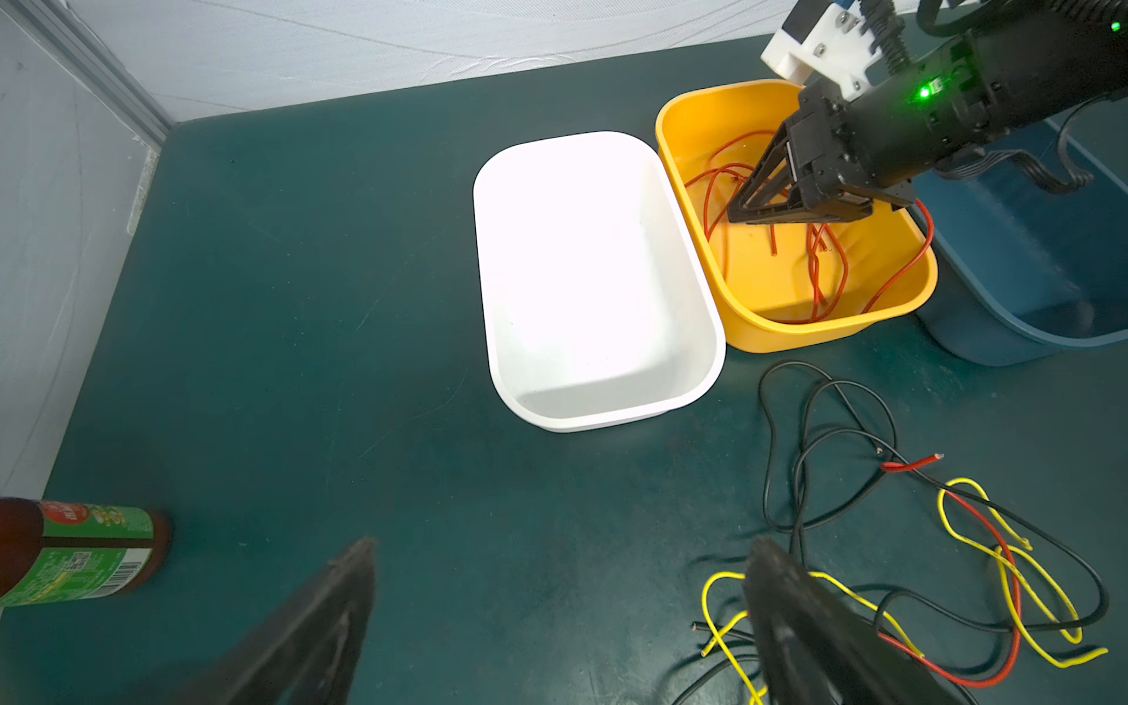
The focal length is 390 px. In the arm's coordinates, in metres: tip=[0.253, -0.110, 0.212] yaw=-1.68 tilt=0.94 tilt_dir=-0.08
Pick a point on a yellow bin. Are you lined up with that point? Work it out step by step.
Yellow bin: at (761, 287)
Spot straight below the gripper: (565, 558)
Offset right in the picture ≈ 0.182 m
Offset up in the picture ≈ 0.203 m
Picture right, in the arm's axes = (cos(yaw), sin(yaw)) = (cos(-1.68), sin(-1.68)) = (-0.109, -0.994)
Picture up, in the arm's axes = (-sin(yaw), cos(yaw)) = (0.994, -0.109)
Move = offset right × picture right + offset up × picture up = 0.182 × (-0.109, -0.994) + 0.203 × (0.994, -0.109) = (0.182, -0.203) m
Target = tip + move = (0.253, -0.110) + (0.182, -0.203) = (0.435, -0.313) m
Length of the move = √(0.182² + (-0.203)²) = 0.273 m
Lined up (within 0.02 m)? 0.273 ≥ 0.02, so no
